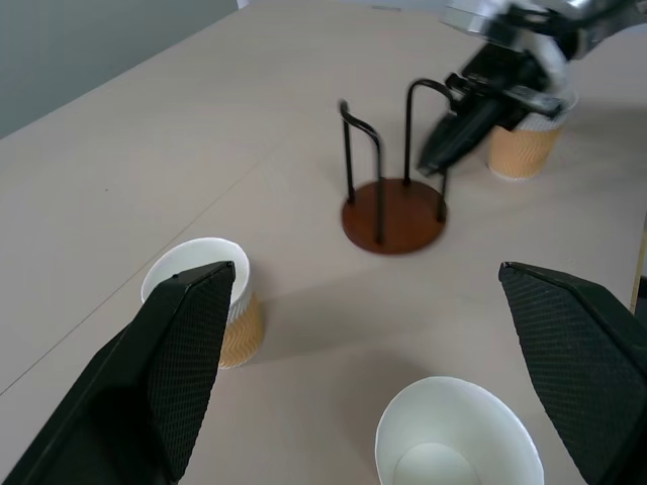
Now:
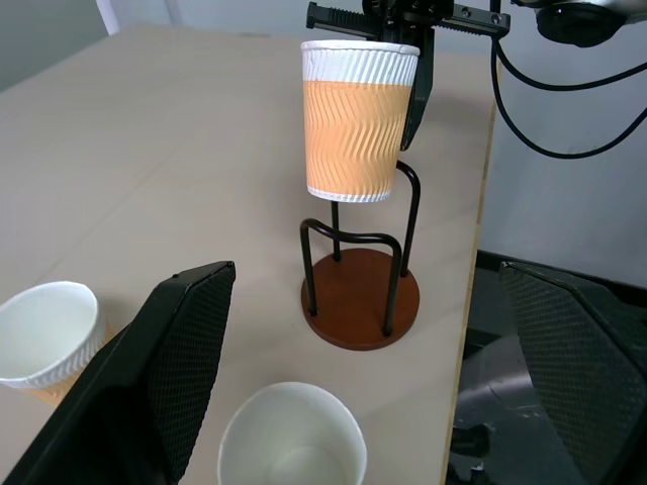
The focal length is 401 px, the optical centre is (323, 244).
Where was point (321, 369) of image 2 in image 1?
[457, 366]
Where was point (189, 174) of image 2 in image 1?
[318, 147]
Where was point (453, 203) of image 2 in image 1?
[617, 203]
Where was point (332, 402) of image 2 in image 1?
[501, 408]
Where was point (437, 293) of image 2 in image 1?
hidden
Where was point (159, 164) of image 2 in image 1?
[288, 134]
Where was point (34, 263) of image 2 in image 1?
[173, 219]
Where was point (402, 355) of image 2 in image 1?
hidden
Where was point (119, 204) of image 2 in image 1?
[250, 171]
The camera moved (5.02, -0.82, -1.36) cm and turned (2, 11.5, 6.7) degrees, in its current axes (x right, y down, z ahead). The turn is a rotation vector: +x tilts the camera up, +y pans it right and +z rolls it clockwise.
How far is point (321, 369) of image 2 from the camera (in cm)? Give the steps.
In image 1: (457, 366)
Lens distortion: small
Corrected for the turn = (457, 366) rotated by (-2, -11.5, -6.7) degrees = (387, 364)
Parallax in x = 387 − 321 = 66 px
Pixels from centre = 387 − 323 = 64 px
Depth = (focal length × move right − pixels from centre × move ahead) ÷ parallax = (401 × 5.02 − 64 × (-1.36)) ÷ 66 = (2013.02 − (-87.04)) ÷ 66 = 2100.06 ÷ 66 = 31.8 cm
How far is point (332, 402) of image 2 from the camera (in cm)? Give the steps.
In image 1: (501, 408)
Lens distortion: small
Corrected for the turn = (501, 408) rotated by (-2, -11.5, -6.7) degrees = (431, 396)
Parallax in x = 431 − 332 = 99 px
Pixels from centre = 431 − 323 = 108 px
Depth = (focal length × move right − pixels from centre × move ahead) ÷ parallax = (401 × 5.02 − 108 × (-1.36)) ÷ 99 = (2013.02 − (-146.88)) ÷ 99 = 2159.9 ÷ 99 = 21.8 cm
